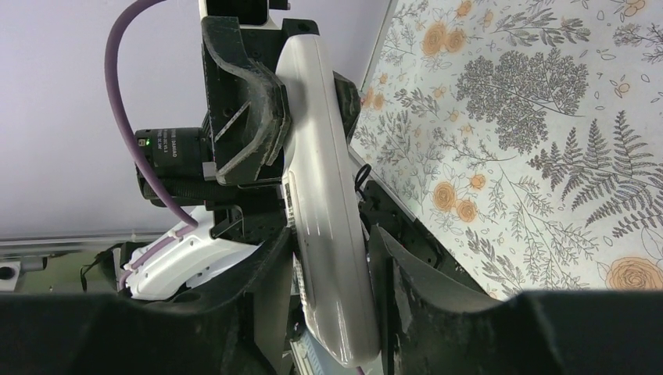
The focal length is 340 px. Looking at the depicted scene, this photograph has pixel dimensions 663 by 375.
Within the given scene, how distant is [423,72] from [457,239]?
0.797 ft

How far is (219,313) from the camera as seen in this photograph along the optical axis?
0.04m

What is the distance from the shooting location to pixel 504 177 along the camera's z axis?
373 millimetres

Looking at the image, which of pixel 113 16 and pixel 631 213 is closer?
pixel 631 213

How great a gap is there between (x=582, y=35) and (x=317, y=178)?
12.83 inches

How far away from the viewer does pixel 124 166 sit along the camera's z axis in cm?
61.3

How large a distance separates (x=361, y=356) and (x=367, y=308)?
0.02m

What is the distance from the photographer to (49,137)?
21.39 inches

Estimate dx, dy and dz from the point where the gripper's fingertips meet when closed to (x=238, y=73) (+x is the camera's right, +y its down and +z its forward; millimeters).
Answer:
(-44, -72, 6)

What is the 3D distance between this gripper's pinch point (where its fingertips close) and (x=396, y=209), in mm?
388

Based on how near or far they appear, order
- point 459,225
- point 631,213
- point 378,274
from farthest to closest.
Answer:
1. point 459,225
2. point 631,213
3. point 378,274

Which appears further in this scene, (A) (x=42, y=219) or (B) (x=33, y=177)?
(A) (x=42, y=219)

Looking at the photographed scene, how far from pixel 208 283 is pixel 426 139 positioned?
44.0 centimetres

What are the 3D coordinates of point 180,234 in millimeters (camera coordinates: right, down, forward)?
(-170, 48, 373)

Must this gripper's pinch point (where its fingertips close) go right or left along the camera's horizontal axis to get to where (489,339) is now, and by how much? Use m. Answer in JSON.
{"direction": "right", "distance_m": 0.016}

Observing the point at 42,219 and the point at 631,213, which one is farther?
the point at 42,219

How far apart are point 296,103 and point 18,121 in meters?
0.61

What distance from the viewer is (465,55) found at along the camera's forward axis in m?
0.42

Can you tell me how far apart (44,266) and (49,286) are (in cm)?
6.4

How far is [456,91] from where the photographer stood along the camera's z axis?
43.4 centimetres

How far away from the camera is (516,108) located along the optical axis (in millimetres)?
362

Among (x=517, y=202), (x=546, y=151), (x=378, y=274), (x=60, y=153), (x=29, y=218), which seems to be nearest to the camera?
(x=378, y=274)

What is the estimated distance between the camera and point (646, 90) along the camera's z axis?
0.875ft

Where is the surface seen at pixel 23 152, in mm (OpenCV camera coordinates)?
(-504, -63, 541)

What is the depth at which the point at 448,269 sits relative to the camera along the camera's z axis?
441mm

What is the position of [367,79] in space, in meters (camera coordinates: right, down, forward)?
(0.062, -0.215, 0.648)

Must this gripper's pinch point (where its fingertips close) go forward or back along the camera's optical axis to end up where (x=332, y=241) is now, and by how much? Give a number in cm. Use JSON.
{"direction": "back", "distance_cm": 2.8}
